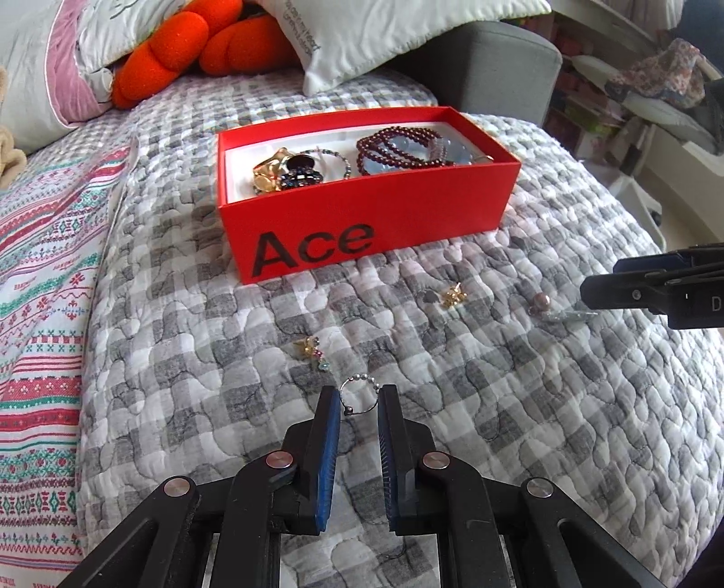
Euclidean pixel column 523, row 332–pixel column 296, row 549 (cm): 15.8
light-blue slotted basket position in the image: Not in view
pixel column 147, row 315 distance from the gold earring seen at column 454, row 296 (cm): 18.0
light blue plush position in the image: Not in view
camera-nearest of pixel column 560, row 106 and pixel column 372, row 414: pixel column 372, row 414
